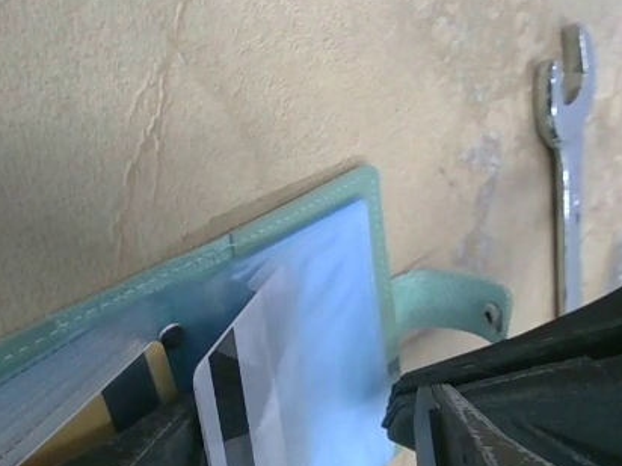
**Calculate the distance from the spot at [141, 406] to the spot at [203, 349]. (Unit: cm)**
2.0 cm.

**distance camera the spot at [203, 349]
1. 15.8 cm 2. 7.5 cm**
1. 15.8 cm

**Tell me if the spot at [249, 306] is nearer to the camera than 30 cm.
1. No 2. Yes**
2. Yes

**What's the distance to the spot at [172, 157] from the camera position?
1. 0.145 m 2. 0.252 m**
1. 0.145 m

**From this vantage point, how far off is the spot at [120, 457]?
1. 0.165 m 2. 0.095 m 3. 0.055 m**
2. 0.095 m

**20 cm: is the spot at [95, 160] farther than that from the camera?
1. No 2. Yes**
1. No

